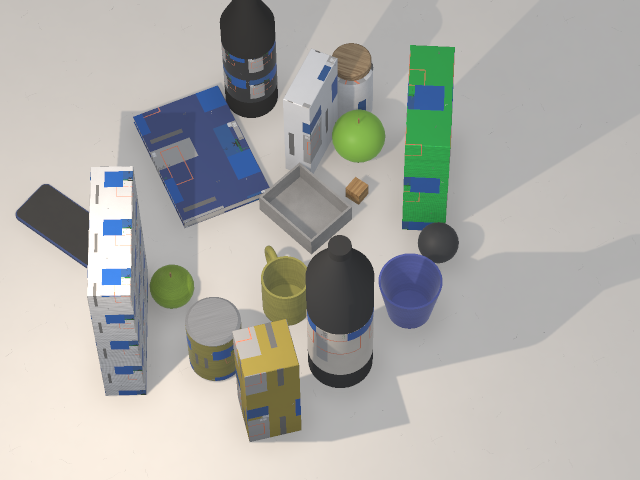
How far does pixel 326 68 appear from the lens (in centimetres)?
339.8

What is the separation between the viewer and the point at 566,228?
11.410 ft

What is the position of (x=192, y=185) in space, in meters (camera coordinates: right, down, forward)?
(-0.179, -0.077, 3.501)

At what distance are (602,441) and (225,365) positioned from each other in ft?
1.68

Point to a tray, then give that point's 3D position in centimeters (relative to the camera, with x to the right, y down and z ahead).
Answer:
(305,208), at (-2.0, -4.4, 349.5)

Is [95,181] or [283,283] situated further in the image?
[283,283]

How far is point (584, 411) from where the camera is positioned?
3336 millimetres

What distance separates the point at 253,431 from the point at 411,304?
0.30m

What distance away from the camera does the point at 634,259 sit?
3.45 meters

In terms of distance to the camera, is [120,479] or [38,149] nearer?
[120,479]

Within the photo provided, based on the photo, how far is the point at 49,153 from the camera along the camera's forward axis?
3.55m

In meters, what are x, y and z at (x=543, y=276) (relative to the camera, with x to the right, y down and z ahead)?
(0.309, 0.050, 3.440)

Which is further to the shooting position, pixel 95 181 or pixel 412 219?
pixel 412 219

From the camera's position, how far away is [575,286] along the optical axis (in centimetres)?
343.2

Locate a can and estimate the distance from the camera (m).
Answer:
(212, 337), 3.273 m

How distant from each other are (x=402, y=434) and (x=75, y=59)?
0.76 meters

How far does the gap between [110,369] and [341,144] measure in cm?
47.8

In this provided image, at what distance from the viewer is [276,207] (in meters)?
3.50

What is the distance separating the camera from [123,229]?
10.359ft
